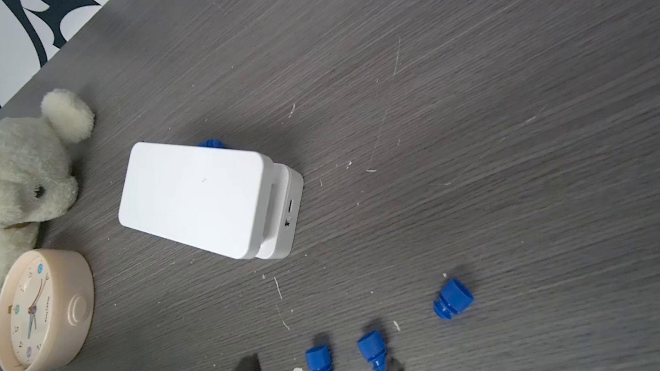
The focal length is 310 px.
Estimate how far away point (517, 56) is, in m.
0.191
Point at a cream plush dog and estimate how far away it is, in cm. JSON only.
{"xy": [7, 187], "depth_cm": 31.4}
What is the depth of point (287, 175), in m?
0.225
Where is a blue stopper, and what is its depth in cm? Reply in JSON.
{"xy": [455, 297], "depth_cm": 17.6}
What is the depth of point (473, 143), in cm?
19.5
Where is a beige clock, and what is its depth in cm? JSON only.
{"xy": [47, 295], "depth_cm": 32.6}
